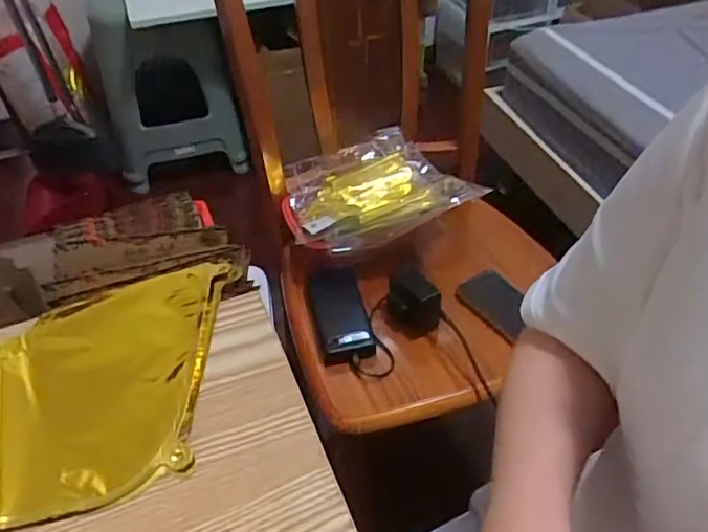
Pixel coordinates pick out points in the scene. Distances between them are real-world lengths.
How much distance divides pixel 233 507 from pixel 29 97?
172.2 cm

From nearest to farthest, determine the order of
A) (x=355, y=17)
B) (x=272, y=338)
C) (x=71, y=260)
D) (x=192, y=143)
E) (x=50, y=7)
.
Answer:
(x=272, y=338) → (x=71, y=260) → (x=355, y=17) → (x=50, y=7) → (x=192, y=143)

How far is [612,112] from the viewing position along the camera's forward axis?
1.482 meters

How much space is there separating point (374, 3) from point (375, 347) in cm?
66.0

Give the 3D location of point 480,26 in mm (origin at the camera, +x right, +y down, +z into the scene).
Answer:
(235, -446, 1113)

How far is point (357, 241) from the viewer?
88.6 cm

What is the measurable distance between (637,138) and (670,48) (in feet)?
1.508

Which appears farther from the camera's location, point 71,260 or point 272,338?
point 71,260

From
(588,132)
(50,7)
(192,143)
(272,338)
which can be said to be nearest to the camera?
(272,338)

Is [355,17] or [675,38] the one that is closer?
[355,17]

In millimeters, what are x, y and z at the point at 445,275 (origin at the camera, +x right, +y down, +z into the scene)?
(147, 16, 959)

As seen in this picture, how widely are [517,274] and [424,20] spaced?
5.213 feet

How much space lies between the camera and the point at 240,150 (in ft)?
6.663

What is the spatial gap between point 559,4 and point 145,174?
1798 millimetres

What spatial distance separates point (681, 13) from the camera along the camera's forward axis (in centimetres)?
180.2

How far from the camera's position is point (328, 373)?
801mm

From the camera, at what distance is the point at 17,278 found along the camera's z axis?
0.648 meters

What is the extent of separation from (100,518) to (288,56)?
173.3cm

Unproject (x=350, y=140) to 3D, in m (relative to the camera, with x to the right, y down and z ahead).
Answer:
(-0.008, -0.283, 1.352)

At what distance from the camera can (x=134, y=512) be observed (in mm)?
338

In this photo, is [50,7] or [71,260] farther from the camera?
[50,7]

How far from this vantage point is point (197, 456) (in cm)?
36.0

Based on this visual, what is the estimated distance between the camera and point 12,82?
1.716 meters
